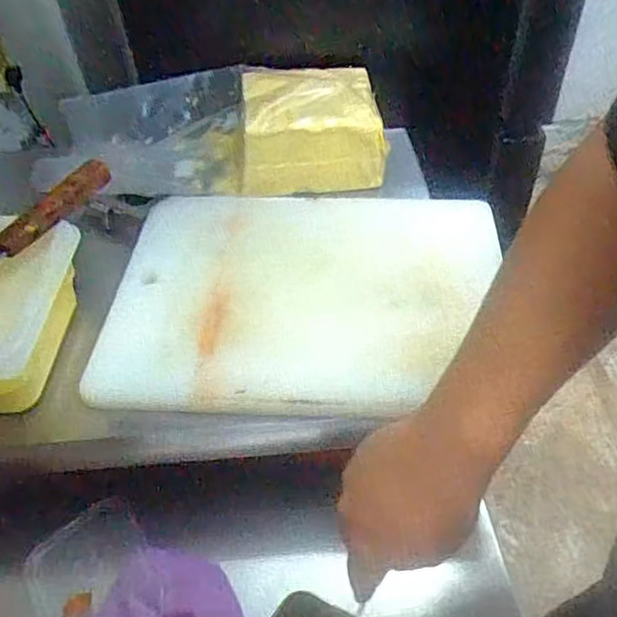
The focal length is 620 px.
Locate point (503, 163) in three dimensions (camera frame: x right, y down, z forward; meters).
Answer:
(0.295, -0.219, 0.932)

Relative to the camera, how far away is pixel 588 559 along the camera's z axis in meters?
1.296

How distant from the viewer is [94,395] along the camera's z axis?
53.3cm

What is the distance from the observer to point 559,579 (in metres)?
1.267

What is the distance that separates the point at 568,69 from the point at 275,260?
0.534 meters

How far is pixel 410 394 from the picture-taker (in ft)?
1.755

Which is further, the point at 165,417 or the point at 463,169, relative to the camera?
the point at 463,169

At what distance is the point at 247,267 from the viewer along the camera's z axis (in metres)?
0.647

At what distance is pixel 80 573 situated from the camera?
542 millimetres

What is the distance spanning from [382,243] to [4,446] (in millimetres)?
415

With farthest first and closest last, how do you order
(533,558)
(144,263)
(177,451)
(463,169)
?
(533,558) → (463,169) → (144,263) → (177,451)

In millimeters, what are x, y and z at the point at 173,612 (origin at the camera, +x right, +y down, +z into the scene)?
(-114, 257, 522)

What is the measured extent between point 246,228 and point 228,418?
239 mm

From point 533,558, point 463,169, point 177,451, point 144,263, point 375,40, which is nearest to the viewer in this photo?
point 177,451

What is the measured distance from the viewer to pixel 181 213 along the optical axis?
0.705 metres

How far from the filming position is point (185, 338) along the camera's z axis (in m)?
0.578

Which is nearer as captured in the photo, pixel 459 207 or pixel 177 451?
pixel 177 451

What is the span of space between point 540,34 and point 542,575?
3.410ft

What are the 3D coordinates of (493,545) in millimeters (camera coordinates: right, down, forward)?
(170, 218, 566)

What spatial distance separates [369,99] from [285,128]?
0.380 ft

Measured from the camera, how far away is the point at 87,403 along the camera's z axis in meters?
0.537

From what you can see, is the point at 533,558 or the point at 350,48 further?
the point at 533,558

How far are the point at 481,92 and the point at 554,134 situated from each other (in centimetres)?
16.1
